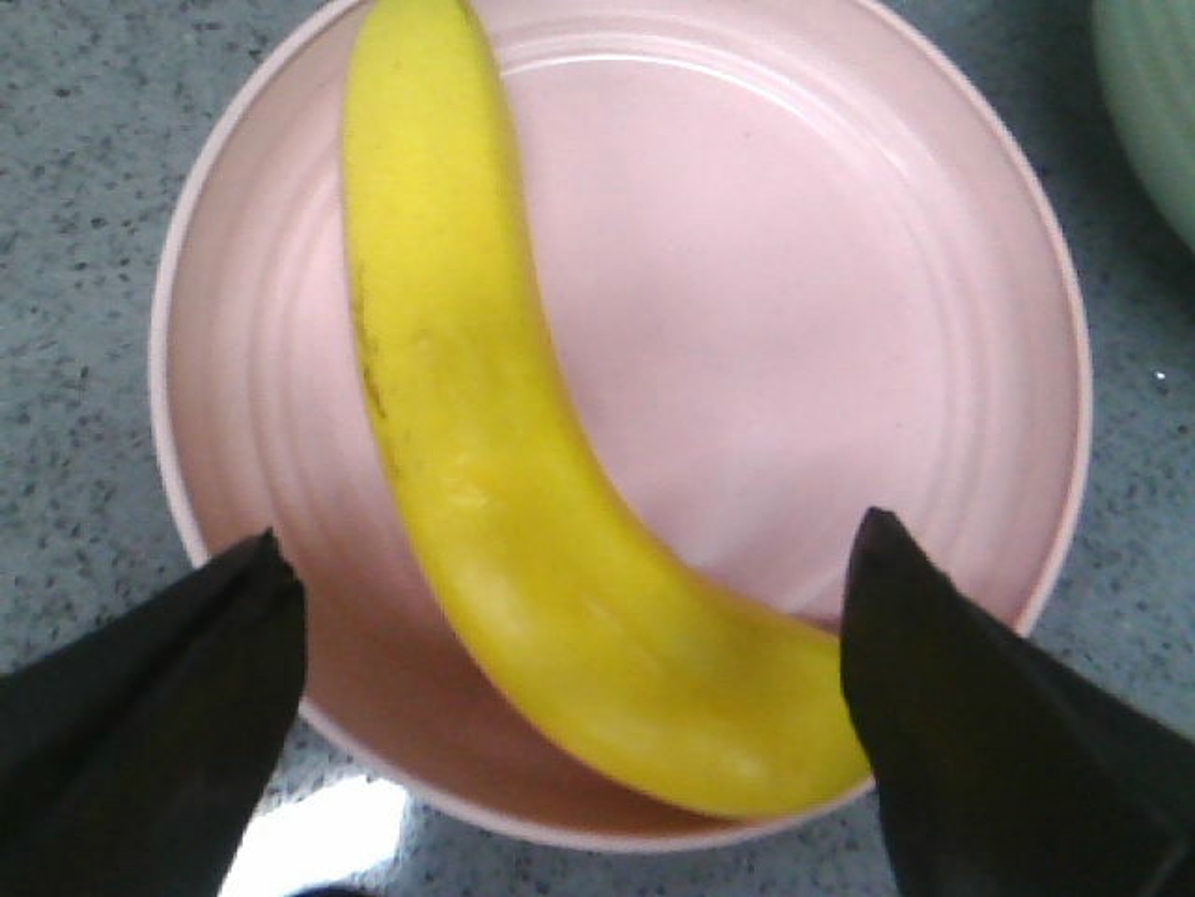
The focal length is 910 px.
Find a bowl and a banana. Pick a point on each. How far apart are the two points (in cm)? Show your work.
Bowl: at (815, 307), depth ≈ 22.6 cm
Banana: at (678, 686), depth ≈ 15.4 cm
Offset in the image plane ≈ 8.2 cm
Depth offset = 22.6 - 15.4 = 7.2 cm
Distance = √(offset in the image plane² + depth offset²) = √(8.2² + 7.2²) = 10.9 cm
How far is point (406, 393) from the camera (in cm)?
16.5
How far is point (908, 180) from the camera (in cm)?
22.8
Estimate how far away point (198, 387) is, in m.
0.183
